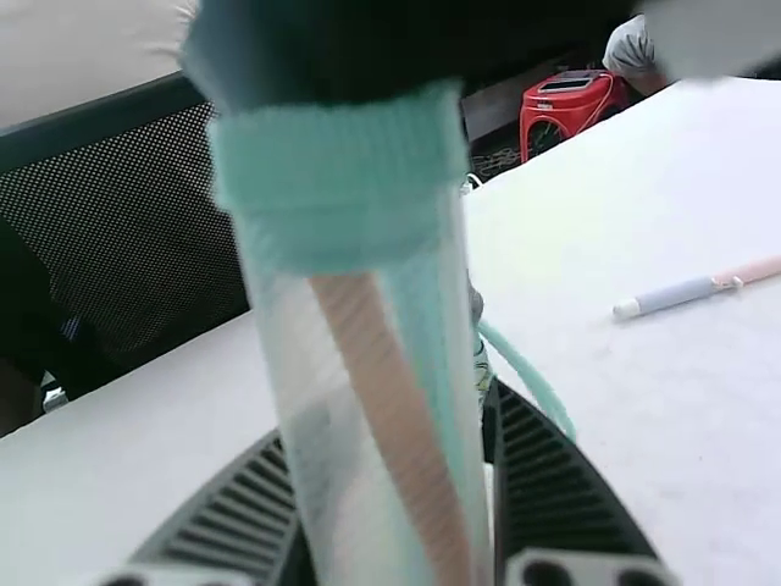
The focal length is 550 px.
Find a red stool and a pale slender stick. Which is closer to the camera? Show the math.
Red stool: pixel (574, 100), depth ≈ 190.8 cm
Pale slender stick: pixel (383, 381), depth ≈ 10.3 cm
Compare the depths: 10.3 < 190.8
Answer: pale slender stick
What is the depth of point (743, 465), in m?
0.253
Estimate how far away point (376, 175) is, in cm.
8.8
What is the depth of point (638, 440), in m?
0.280
